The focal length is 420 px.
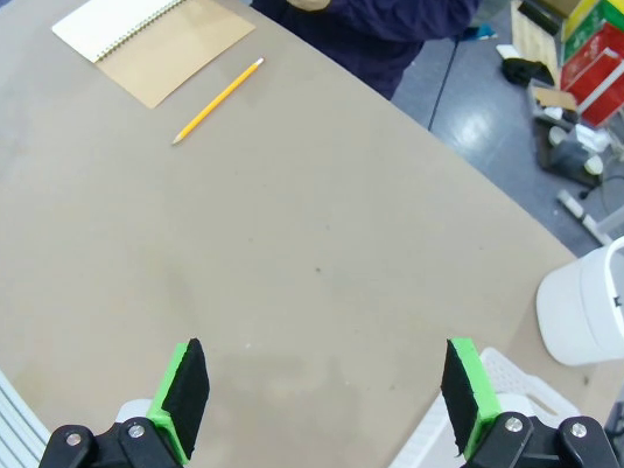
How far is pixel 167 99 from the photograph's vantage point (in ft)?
1.717

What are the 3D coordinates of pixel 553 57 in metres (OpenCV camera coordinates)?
(1.359, -1.005, 1.992)

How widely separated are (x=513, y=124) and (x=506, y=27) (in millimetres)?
735

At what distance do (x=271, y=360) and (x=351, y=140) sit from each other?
289 millimetres

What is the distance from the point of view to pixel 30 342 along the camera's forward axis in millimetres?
396

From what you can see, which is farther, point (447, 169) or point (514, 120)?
point (514, 120)

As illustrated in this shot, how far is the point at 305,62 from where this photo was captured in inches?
22.60

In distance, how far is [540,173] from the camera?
1674 millimetres

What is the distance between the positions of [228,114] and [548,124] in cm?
177.9

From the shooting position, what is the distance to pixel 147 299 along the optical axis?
0.434 m

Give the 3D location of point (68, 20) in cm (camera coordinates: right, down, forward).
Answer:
(-40.4, -34.8, 55.5)

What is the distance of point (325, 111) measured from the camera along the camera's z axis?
21.54 inches

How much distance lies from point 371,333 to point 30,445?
1.710ft

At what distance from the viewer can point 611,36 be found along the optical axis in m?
1.552

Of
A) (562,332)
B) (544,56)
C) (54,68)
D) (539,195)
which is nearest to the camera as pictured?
(562,332)

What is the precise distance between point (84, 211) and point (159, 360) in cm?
19.7

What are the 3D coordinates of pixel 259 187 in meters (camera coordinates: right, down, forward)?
(-0.062, -0.055, 0.496)

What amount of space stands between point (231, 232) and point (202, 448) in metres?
0.237

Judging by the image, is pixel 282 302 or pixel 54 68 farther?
pixel 54 68

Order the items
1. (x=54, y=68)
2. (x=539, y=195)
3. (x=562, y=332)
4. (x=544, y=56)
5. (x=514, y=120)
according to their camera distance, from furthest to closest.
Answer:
(x=544, y=56) > (x=514, y=120) > (x=539, y=195) > (x=54, y=68) > (x=562, y=332)

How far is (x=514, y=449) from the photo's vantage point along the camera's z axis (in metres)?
0.077

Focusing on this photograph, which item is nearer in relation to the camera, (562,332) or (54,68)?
(562,332)

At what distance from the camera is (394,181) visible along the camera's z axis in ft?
1.718
